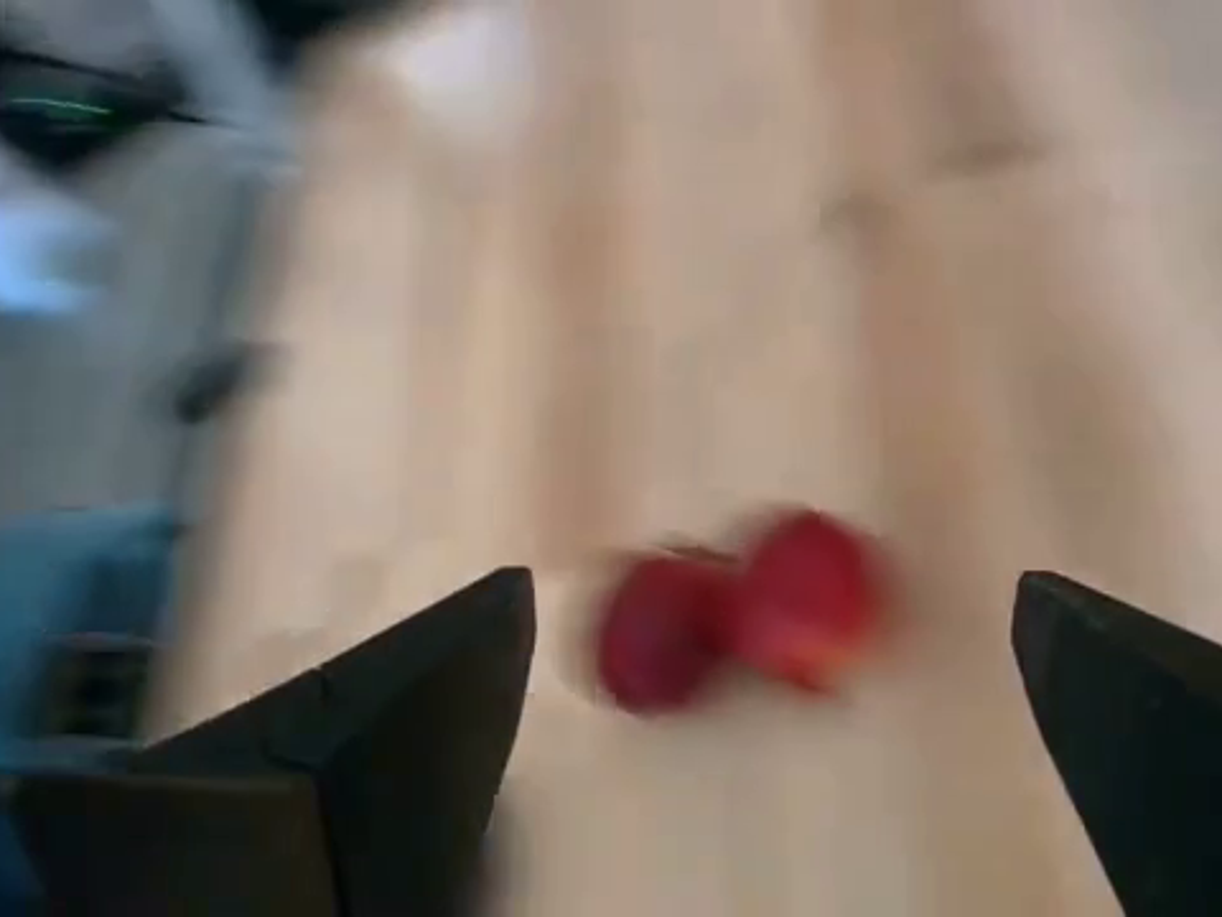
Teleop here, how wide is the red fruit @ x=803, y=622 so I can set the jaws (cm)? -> 3.8 cm
